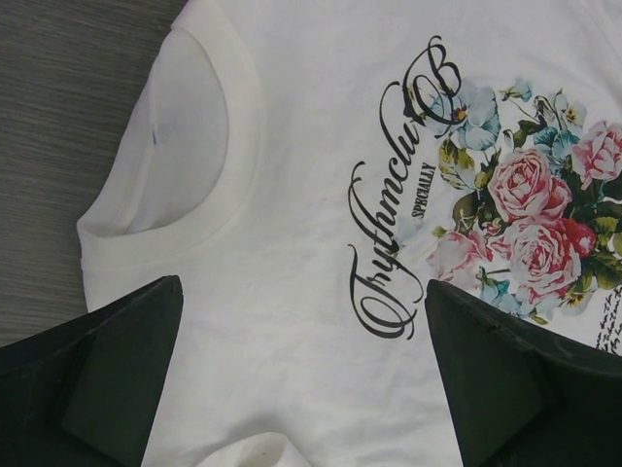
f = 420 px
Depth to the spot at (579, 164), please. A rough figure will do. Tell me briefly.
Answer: Maybe 350 millimeters.
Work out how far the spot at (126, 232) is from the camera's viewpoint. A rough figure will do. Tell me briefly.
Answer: About 282 millimeters.
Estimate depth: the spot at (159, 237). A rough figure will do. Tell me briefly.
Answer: Somewhere near 288 millimeters.
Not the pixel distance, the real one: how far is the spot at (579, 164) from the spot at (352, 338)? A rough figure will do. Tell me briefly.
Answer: Somewhere around 239 millimeters.
